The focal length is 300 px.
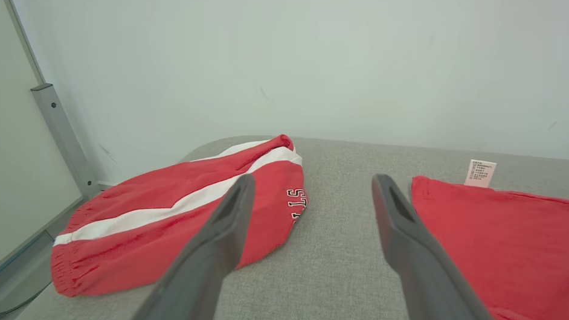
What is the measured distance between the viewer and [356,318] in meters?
0.204

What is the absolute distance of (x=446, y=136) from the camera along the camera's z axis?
55.3cm

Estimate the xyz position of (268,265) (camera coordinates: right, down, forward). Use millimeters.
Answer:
(-14, 87, 248)

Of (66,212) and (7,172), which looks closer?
(7,172)

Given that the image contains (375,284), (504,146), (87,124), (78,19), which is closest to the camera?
(375,284)

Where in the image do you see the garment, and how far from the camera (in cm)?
[558,258], 22.1 cm

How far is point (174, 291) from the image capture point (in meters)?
0.065

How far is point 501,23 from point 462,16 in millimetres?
64

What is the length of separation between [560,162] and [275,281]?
42.2 centimetres

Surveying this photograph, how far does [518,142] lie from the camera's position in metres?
0.526

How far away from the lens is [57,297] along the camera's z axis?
25.5 cm

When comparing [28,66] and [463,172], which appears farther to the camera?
[28,66]

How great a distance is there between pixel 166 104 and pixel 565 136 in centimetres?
80.8

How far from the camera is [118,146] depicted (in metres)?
0.766

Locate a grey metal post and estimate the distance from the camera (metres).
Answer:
(60, 131), 0.707 metres

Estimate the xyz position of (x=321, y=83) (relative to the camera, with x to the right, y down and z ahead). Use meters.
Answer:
(0.070, -0.148, 0.565)

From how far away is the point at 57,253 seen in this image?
25.0cm

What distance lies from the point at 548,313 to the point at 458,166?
207 millimetres

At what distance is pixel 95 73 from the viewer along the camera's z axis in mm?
677
